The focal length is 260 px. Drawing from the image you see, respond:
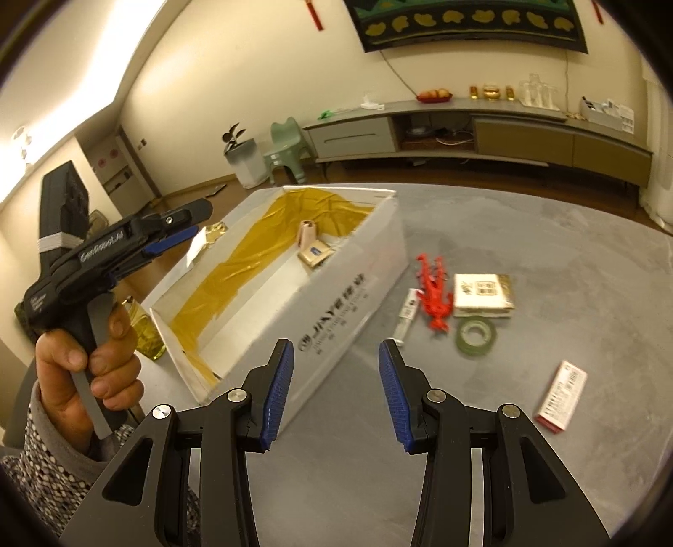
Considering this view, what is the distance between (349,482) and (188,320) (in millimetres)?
324

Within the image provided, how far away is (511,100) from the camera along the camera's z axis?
996 millimetres

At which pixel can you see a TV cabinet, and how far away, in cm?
(462, 130), 130.5 cm

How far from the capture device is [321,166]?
2040 millimetres

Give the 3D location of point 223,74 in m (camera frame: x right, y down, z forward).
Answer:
(-1.066, -1.991, 1.773)

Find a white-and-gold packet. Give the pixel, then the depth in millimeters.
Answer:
(483, 292), 268 millimeters

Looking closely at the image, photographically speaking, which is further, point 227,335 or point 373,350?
point 227,335

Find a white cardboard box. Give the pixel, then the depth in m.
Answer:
(337,303), 0.263 m

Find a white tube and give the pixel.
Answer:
[406, 318]

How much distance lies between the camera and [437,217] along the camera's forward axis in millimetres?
430

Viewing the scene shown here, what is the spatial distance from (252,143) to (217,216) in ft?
2.527

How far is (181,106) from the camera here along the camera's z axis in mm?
2309

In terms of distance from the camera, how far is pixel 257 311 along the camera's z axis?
410mm

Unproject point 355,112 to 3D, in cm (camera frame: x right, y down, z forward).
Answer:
(15.0, -110.5, 147.0)

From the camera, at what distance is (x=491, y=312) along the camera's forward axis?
258mm

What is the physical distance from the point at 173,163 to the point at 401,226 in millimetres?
4407

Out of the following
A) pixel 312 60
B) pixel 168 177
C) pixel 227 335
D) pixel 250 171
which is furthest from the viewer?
pixel 168 177

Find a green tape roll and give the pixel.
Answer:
[475,335]

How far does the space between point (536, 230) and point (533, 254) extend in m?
0.065

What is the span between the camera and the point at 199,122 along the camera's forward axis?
2.406 meters

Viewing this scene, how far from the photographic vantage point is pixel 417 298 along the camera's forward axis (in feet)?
1.035

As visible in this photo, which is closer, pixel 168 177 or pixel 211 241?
pixel 211 241

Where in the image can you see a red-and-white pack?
[562, 396]
